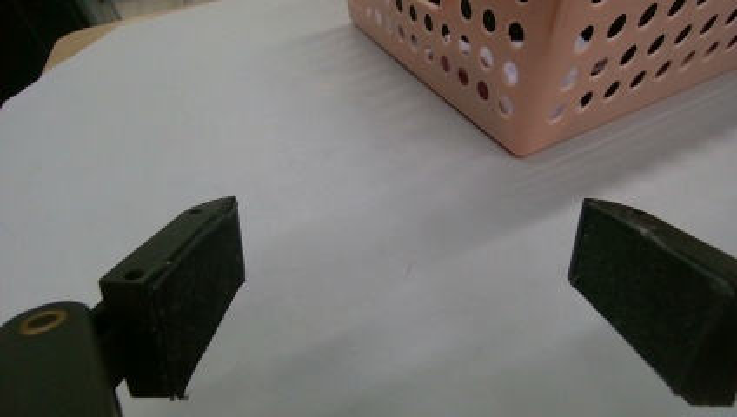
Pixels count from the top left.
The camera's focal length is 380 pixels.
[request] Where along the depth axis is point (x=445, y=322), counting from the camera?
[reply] approximately 0.139 meters
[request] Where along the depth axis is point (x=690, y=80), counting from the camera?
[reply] approximately 0.206 meters
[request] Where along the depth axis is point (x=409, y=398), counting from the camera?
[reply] approximately 0.122 meters
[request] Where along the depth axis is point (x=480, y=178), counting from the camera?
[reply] approximately 0.185 meters
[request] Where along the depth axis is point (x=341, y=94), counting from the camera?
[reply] approximately 0.252 meters
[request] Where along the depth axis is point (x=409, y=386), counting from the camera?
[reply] approximately 0.125 meters
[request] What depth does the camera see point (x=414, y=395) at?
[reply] approximately 0.123 meters
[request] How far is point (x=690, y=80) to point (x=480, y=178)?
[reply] approximately 0.136 meters
